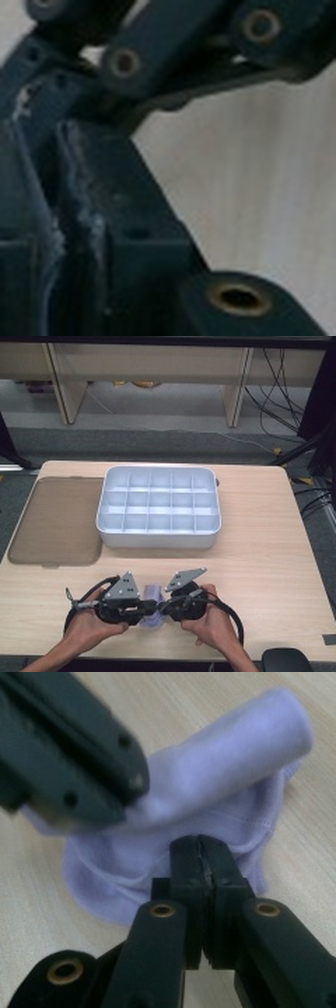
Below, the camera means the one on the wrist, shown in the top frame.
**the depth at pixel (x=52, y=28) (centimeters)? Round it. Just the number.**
13

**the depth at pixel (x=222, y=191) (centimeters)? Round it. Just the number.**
19

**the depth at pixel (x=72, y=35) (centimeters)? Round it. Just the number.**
13

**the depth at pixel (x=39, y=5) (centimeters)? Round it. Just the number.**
13

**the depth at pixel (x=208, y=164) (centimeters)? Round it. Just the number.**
19

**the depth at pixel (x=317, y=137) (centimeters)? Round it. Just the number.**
20

